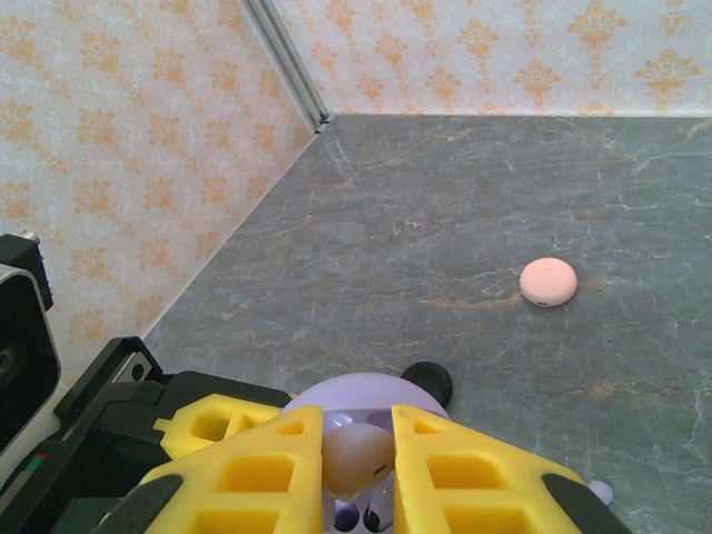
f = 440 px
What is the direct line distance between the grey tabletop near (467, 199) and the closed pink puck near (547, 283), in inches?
Approx. 6.7 in.

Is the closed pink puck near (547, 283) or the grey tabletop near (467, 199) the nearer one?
The closed pink puck.

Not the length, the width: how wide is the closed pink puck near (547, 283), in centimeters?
Approx. 4.9 cm.

